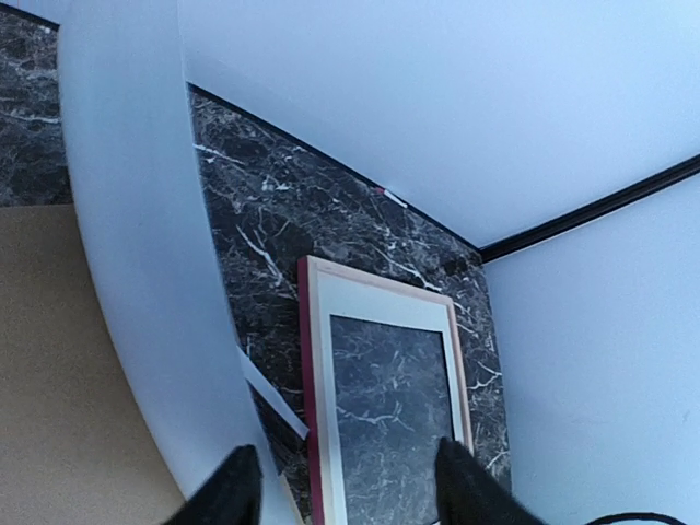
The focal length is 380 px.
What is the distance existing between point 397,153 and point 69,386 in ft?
1.819

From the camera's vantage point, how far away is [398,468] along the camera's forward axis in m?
0.445

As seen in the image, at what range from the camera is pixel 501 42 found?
40.1 centimetres

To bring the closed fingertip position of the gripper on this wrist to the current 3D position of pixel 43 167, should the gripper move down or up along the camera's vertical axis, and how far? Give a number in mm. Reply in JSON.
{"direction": "up", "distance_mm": 142}

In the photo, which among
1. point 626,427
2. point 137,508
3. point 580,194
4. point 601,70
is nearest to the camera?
point 137,508

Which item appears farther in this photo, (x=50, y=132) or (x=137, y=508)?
(x=50, y=132)

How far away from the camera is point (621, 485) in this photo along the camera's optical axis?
1.740ft

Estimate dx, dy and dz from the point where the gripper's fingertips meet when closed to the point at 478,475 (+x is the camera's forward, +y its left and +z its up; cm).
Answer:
(-2.2, -2.8, 0.7)

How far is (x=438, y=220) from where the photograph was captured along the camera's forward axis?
0.799 meters

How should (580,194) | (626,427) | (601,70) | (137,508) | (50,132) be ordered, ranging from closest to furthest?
(137,508)
(50,132)
(601,70)
(626,427)
(580,194)

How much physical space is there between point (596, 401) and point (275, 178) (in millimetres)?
771

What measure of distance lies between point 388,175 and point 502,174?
0.224 meters

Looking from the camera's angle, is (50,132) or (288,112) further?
(288,112)

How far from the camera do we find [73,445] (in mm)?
214

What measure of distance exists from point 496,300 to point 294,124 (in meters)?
0.665

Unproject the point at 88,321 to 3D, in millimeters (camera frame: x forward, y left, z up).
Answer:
(259, 208, -47)

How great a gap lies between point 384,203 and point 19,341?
0.557 metres

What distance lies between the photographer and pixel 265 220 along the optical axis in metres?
0.437

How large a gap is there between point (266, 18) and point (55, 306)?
1.224 feet

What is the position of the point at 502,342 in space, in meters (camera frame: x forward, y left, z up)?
(0.850, -0.397, -0.194)

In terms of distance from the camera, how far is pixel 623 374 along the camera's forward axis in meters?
0.612

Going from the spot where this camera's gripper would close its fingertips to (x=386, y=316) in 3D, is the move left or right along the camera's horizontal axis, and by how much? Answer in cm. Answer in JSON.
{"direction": "right", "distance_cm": 6.3}

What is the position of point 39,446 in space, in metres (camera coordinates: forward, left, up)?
(0.194, 0.225, -0.137)

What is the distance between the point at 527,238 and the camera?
0.855 meters

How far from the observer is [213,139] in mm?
419

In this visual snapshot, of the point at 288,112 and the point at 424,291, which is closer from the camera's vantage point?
the point at 288,112

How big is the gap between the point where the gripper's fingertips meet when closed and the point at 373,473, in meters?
0.383
